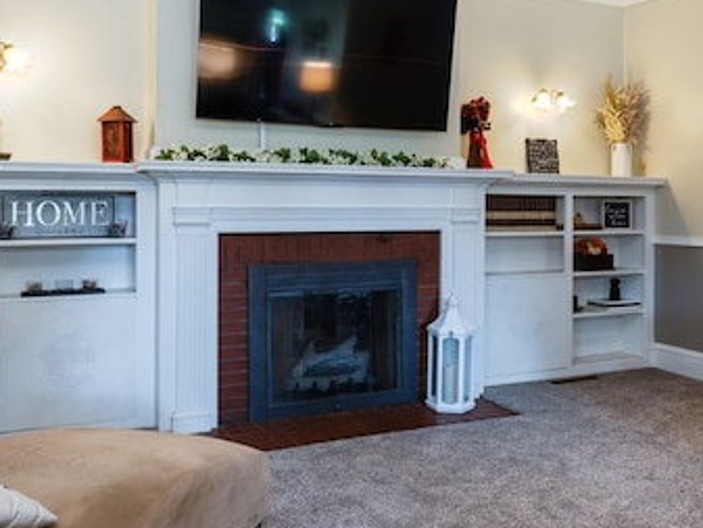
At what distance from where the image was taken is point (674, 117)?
4.91 meters

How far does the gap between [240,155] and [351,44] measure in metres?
0.89

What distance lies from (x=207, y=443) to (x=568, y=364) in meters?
3.08

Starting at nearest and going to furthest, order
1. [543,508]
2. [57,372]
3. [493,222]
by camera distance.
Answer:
[543,508] < [57,372] < [493,222]

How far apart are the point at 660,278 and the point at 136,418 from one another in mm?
3478

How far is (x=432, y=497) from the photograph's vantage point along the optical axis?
2.98 metres

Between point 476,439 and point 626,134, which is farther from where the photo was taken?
point 626,134

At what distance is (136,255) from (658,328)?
11.4 feet

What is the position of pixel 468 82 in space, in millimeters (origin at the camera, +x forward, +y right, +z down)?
(4777, 758, -1178)

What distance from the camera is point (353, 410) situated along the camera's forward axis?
4.15m

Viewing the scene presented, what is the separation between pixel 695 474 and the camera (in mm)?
3198

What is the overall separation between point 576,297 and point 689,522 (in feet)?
8.40

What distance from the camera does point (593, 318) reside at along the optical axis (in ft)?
17.1

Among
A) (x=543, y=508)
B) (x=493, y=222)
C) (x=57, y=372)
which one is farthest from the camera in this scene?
(x=493, y=222)

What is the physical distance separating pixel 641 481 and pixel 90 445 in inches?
84.9

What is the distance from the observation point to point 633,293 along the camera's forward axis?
5.26m

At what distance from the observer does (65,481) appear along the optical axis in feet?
6.53

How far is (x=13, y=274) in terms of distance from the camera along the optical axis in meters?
3.81

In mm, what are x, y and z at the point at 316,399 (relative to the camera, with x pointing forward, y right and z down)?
(4115, -186, 716)

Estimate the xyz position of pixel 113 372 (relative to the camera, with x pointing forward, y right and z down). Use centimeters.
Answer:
(378, -116, 52)

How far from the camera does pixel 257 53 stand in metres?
3.90

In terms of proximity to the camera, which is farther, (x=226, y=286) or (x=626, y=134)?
(x=626, y=134)
